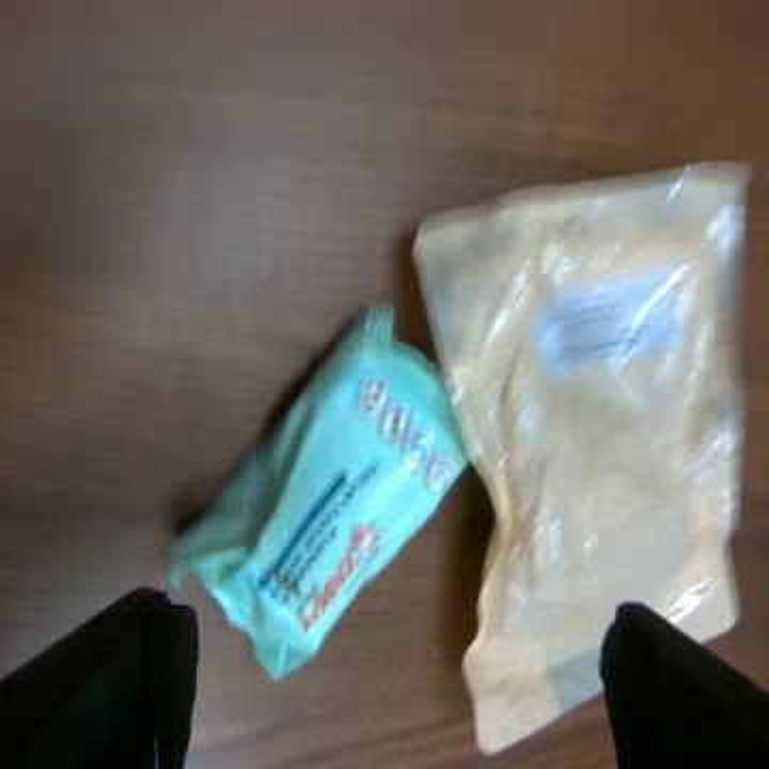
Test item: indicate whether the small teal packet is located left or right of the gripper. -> left
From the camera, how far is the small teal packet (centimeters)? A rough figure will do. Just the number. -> 25
